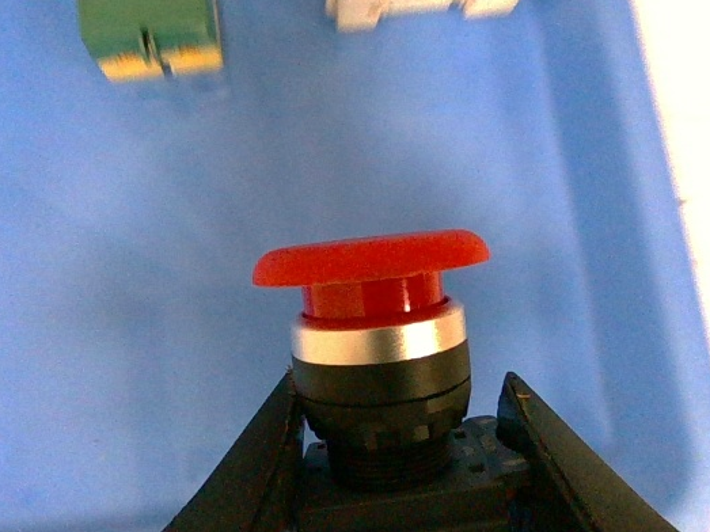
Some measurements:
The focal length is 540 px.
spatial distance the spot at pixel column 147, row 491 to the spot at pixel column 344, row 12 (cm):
18.6
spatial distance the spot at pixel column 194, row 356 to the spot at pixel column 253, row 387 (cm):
2.3
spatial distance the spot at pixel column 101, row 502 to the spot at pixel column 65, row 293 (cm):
7.3
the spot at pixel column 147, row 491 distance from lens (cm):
18.1
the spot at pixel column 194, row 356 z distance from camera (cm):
19.0
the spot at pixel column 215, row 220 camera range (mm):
198
